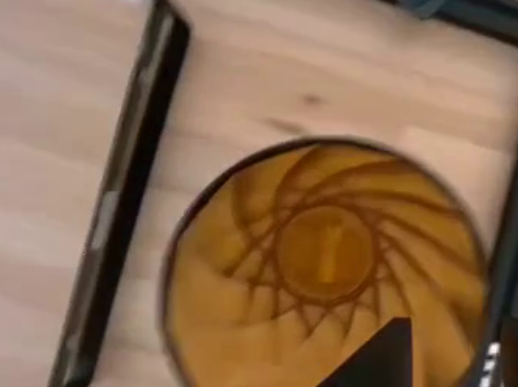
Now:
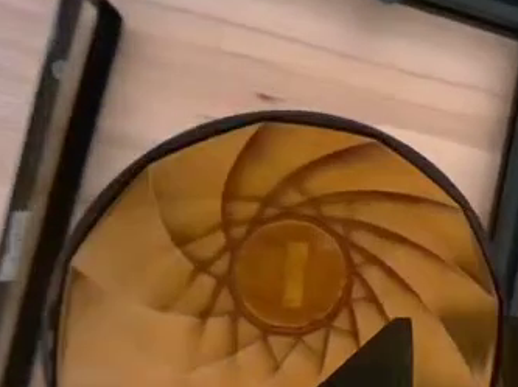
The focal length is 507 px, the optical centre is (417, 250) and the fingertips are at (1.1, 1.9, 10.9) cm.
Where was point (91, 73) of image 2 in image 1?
[165, 75]
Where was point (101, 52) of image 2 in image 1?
[173, 55]
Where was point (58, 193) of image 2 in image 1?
[131, 175]
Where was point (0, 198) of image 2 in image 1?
[97, 180]
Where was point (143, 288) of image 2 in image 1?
[213, 257]
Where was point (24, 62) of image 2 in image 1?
[118, 70]
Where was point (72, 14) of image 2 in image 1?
[157, 29]
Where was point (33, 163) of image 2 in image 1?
[120, 152]
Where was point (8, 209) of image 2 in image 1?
[102, 189]
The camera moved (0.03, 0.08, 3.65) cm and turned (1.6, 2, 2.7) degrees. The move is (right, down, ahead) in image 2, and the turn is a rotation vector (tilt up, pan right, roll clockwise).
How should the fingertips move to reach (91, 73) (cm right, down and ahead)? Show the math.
Same point in image 1: (165, 75)
Lens distortion: small
Without the rotation = (165, 75) rotated by (-1.6, -2, -2.7) degrees = (137, 100)
Disparity in x = 137 − 91 = 46 px
Pixels from centre = 137 − 417 = -280 px
Depth = (focal length × move right − pixels from centre × move ahead) / disparity = (507 × 0.03 − (-280) × 3.65) / 46 = (15.21 − (-1022)) / 46 = 1037.21 / 46 = 22.5 cm
Right of the camera ≈ -14.6 cm
Down from the camera ≈ -8.0 cm
From the fingertips = (right, down, depth) − fingertips = (-14.6, -8.0, 22.5) − (1.1, 1.9, 10.9) = (-15.7, -9.9, 11.6) cm
Is that point where the fingertips would close? no
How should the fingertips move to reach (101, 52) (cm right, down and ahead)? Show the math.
Same point in image 1: (173, 55)
Lens distortion: small
Without the rotation = (173, 55) rotated by (-1.6, -2, -2.7) degrees = (145, 80)
Disparity in x = 145 − 101 = 44 px
Pixels from centre = 145 − 417 = -272 px
Depth = (focal length × move right − pixels from centre × move ahead) / disparity = (507 × 0.03 − (-272) × 3.65) / 44 = (15.21 − (-992.8)) / 44 = 1008.01 / 44 = 22.9 cm
Right of the camera ≈ -14.4 cm
Down from the camera ≈ -9.1 cm
From the fingertips = (right, down, depth) − fingertips = (-14.4, -9.1, 22.9) − (1.1, 1.9, 10.9) = (-15.5, -11.0, 12.0) cm
Is that point where the fingertips would close? no
